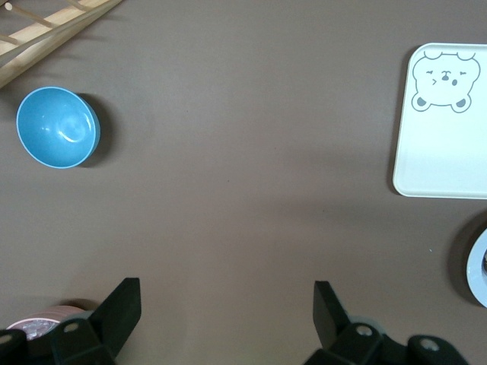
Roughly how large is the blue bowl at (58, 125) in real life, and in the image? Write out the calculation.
Physical size ≈ 13.0 cm
Edge pixels: (30, 153), (83, 100)
Size in pixels = √((83 − 30)² + (153 − 100)²) = 75 px
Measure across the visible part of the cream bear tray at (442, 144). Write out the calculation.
Physical size ≈ 27.2 cm
Edge pixels: (440, 43), (440, 197)
Size in pixels = 197 − 43 = 154 px
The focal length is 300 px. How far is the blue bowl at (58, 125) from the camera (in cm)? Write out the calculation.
Depth = focal length × physical size / size in pixels = 300 × 13.0 / 75 = 52.0 cm
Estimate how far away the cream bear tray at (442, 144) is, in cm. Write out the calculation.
Depth = focal length × physical size / size in pixels = 300 × 27.2 / 154 = 53.0 cm
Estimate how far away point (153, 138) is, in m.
0.54
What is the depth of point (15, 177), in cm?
56.4
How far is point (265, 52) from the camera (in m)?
0.51
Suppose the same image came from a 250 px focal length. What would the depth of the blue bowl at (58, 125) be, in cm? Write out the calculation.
Depth = focal length × physical size / size in pixels = 250 × 13.0 / 75 = 43.3 cm
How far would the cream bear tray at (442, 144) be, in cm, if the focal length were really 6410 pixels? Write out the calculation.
Depth = focal length × physical size / size in pixels = 6410 × 27.2 / 154 = 1132.2 cm
